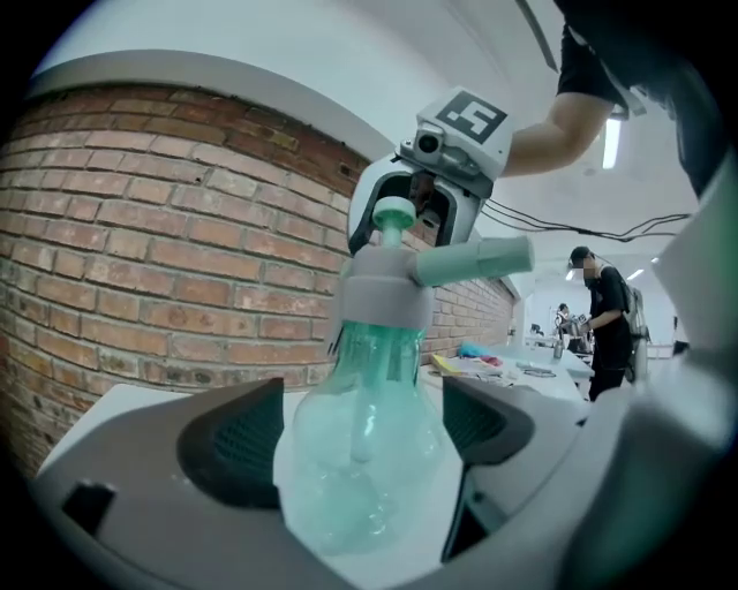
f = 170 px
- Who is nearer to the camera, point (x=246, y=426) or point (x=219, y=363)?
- point (x=246, y=426)
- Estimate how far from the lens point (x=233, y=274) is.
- 300 millimeters
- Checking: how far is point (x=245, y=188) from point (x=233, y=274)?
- 195 millimeters
